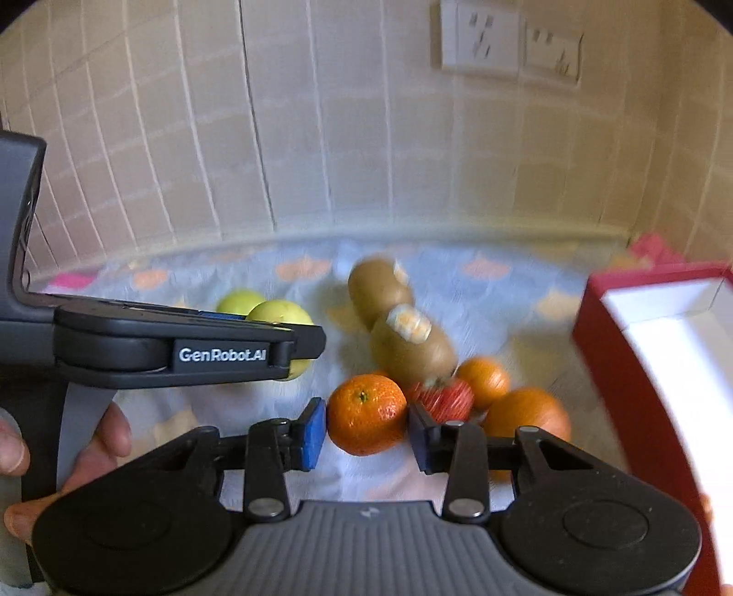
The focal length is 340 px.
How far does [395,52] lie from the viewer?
27.1cm

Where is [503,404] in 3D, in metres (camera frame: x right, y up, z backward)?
(0.079, -0.046, -0.188)

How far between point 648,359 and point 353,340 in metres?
0.272

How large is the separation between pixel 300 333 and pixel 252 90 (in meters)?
0.311

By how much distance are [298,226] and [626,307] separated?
379 millimetres

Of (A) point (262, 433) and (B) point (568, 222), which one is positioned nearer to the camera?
(A) point (262, 433)

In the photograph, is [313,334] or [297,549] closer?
[297,549]

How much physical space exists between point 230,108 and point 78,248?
1.188 ft

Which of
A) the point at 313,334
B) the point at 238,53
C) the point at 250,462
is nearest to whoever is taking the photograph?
the point at 250,462

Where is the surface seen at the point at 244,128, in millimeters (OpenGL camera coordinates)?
(-141, 224, -325)

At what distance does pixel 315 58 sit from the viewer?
275 millimetres

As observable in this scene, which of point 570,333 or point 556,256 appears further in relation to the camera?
point 556,256

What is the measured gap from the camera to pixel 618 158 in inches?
12.85

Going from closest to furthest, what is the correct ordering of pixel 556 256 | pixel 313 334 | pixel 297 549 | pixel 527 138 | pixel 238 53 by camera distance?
pixel 297 549 → pixel 313 334 → pixel 238 53 → pixel 527 138 → pixel 556 256

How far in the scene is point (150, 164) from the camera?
34.0 cm

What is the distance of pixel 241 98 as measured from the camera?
300 mm

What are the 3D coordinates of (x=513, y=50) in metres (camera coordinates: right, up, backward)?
(0.155, 0.295, -0.254)

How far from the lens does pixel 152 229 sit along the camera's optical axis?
404 millimetres

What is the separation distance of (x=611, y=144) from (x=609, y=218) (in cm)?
11.4

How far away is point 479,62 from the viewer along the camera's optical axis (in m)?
0.269

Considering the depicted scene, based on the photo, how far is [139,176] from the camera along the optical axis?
34.9cm

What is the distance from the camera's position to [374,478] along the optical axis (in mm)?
200

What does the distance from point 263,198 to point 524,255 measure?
1.059ft
